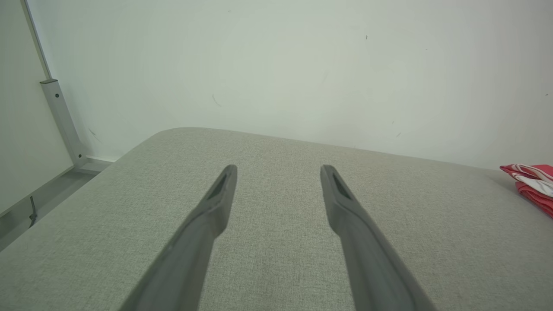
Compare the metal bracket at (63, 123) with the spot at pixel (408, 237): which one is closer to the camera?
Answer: spot at pixel (408, 237)
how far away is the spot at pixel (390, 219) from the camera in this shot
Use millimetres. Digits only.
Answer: 274
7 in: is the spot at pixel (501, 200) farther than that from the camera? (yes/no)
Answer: yes
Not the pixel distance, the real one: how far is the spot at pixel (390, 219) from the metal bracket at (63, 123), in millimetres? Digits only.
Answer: 903
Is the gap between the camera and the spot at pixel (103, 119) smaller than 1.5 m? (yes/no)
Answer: yes
